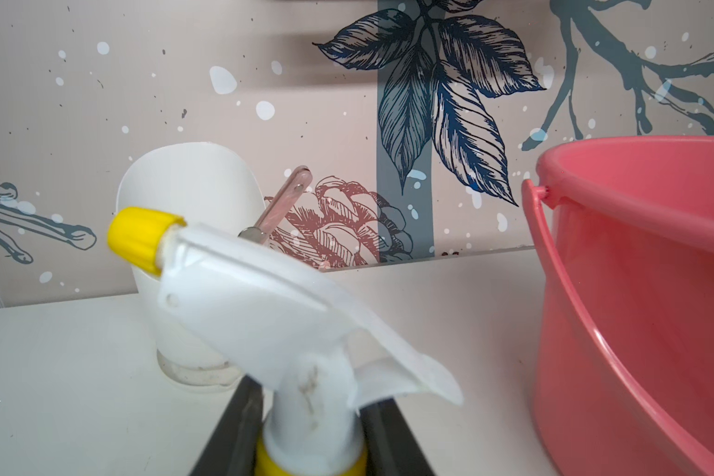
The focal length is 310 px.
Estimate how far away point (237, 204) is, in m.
0.288
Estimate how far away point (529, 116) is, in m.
0.461
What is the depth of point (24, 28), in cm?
34.4
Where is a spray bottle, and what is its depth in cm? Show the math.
Location: (261, 307)
Edge pixels: (153, 210), (364, 445)
Apparent size = √((364 − 153)² + (445 − 210)²) = 316 px
Real size ≈ 7.1 cm
Distance from the camera = focal length × real size ÷ apparent size = 310 × 7.1 ÷ 316 = 7.0 cm
